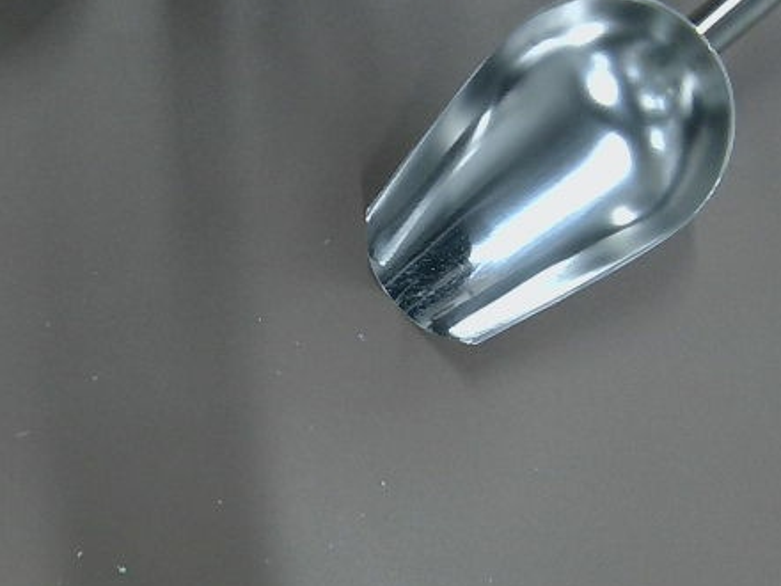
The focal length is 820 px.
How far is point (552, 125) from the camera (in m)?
0.33
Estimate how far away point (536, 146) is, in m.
0.33
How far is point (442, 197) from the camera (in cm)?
33.5
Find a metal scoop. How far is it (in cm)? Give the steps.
Pixel: (581, 146)
Edges: (527, 20), (710, 194)
Size in pixels = sqrt((710 - 527)^2 + (194 - 20)^2) = 253 px
Real size: about 9.6 cm
Distance = focal length * real size / size in pixels = 820 * 9.6 / 253 = 31.1 cm
